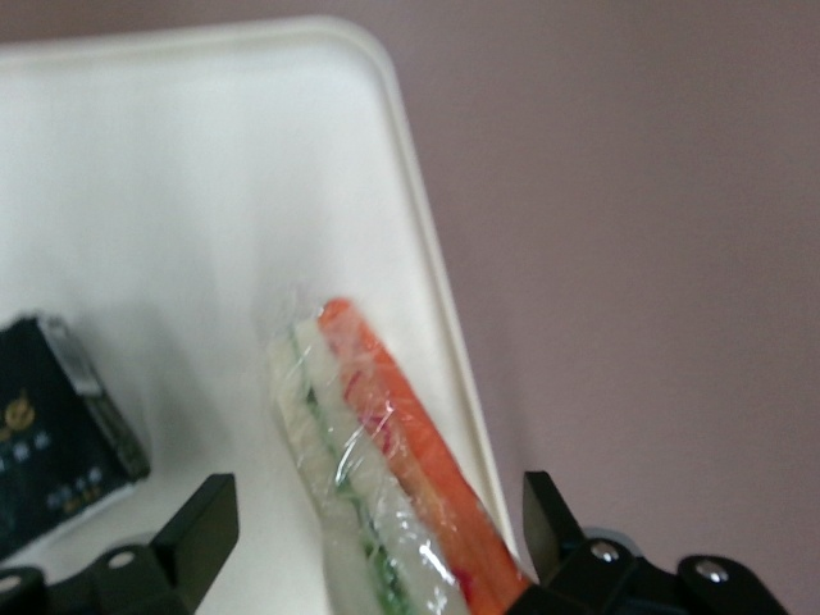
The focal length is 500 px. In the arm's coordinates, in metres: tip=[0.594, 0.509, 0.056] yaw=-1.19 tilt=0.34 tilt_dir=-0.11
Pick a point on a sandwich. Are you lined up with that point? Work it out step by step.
Sandwich: pixel (372, 450)
Where the gripper would land: (376, 462)
Error right in the picture ≈ -0.001 m
Error up in the picture ≈ 0.004 m
Picture right, in the arm's axes = (cos(yaw), sin(yaw)) = (cos(-1.19), sin(-1.19)) = (0.372, -0.928)
Picture up, in the arm's axes = (-sin(yaw), cos(yaw)) = (0.928, 0.372)
Move = error right × picture right + error up × picture up = -0.001 × (0.372, -0.928) + 0.004 × (0.928, 0.372) = (0.003, 0.002) m
Target = tip + move = (0.594, 0.509) + (0.003, 0.002) = (0.597, 0.511) m
Length of the move = √(0.003² + 0.002²) = 0.004 m
Lined up (within 0.02 m)? 0.004 < 0.02, so yes
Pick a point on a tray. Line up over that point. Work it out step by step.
Tray: pixel (192, 192)
Where the gripper would land: (376, 462)
Error right in the picture ≈ -0.081 m
Error up in the picture ≈ 0.118 m
Picture right, in the arm's axes = (cos(yaw), sin(yaw)) = (cos(-1.19), sin(-1.19)) = (0.372, -0.928)
Picture up, in the arm's axes = (-sin(yaw), cos(yaw)) = (0.928, 0.372)
Move = error right × picture right + error up × picture up = -0.081 × (0.372, -0.928) + 0.118 × (0.928, 0.372) = (0.079, 0.119) m
Target = tip + move = (0.594, 0.509) + (0.079, 0.119) = (0.673, 0.628) m
Length of the move = √(0.079² + 0.119²) = 0.143 m
Lined up already (within 0.02 m)? 0.143 ≥ 0.02, so no
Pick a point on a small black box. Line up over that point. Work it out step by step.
Small black box: pixel (58, 424)
Where the gripper would land: (376, 462)
Error right in the picture ≈ -0.114 m
Error up in the picture ≈ 0.016 m
Picture right, in the arm's axes = (cos(yaw), sin(yaw)) = (cos(-1.19), sin(-1.19)) = (0.372, -0.928)
Picture up, in the arm's axes = (-sin(yaw), cos(yaw)) = (0.928, 0.372)
Move = error right × picture right + error up × picture up = -0.114 × (0.372, -0.928) + 0.016 × (0.928, 0.372) = (-0.028, 0.112) m
Target = tip + move = (0.594, 0.509) + (-0.028, 0.112) = (0.566, 0.621) m
Length of the move = √((-0.028)² + 0.112²) = 0.115 m
Lined up already (within 0.02 m)? 0.115 ≥ 0.02, so no
